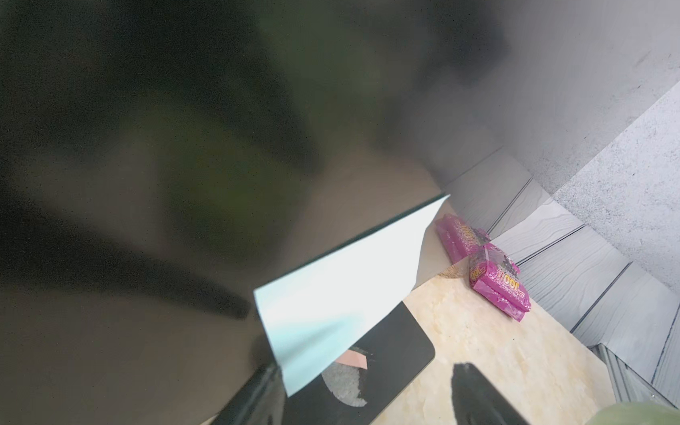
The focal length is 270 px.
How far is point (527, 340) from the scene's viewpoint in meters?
0.56

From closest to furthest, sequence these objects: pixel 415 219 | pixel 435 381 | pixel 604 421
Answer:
pixel 415 219 → pixel 604 421 → pixel 435 381

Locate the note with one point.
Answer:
(340, 287)

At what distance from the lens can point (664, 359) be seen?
614 mm

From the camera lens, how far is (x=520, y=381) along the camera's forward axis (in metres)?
0.47

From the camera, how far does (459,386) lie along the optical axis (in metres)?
0.08

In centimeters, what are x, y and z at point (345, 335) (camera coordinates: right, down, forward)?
(0.3, 5.9, 13.9)

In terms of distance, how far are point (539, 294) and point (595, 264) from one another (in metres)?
0.15

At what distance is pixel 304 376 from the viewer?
0.441ft

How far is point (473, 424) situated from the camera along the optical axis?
0.07 meters

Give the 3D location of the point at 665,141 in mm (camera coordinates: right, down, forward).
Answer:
(671, -138, 512)

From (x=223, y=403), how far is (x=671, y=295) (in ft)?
3.10

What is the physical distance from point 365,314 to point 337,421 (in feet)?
0.71

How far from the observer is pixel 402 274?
140 millimetres

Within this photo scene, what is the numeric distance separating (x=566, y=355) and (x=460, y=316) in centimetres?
31.6

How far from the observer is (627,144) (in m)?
0.55

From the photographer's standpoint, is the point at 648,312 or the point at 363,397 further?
the point at 648,312

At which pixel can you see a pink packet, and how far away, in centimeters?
(498, 279), 57.2 centimeters

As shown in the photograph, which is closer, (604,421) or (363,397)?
(604,421)
